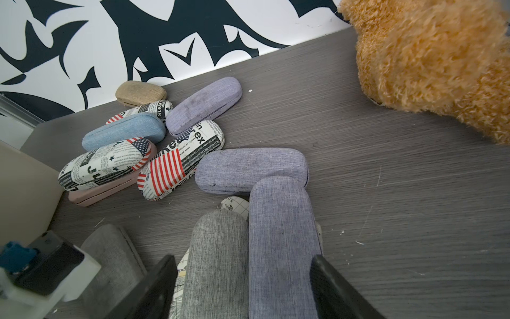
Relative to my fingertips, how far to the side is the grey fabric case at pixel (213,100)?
Left: 2.4 in.
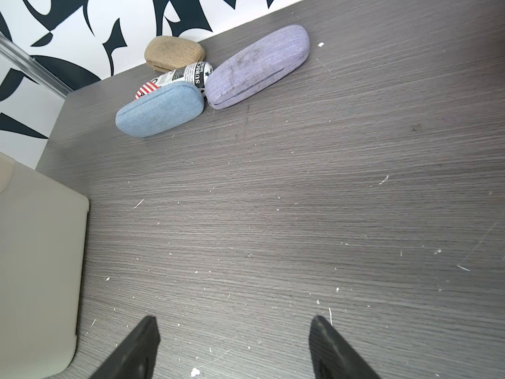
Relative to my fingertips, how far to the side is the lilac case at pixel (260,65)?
Right: 1.2 in.
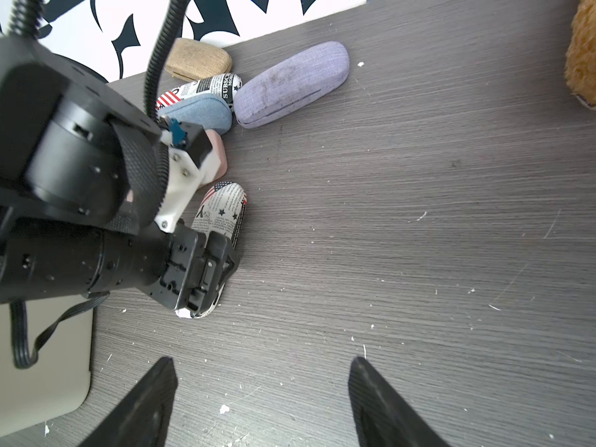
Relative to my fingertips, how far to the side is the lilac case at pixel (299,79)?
Right: 1.6 in.
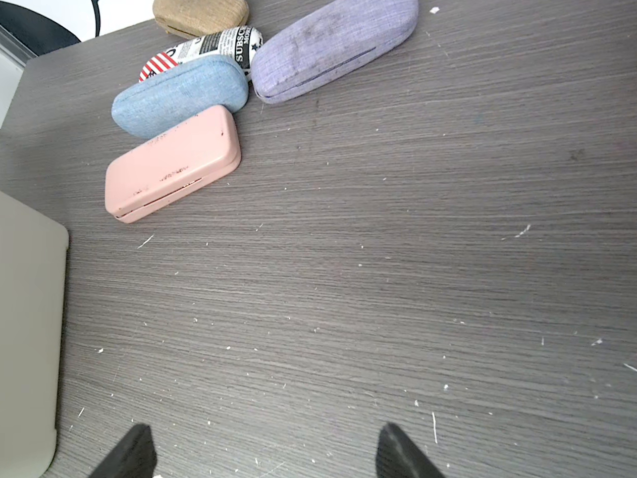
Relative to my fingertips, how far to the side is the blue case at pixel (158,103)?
Left: 4.8 in.
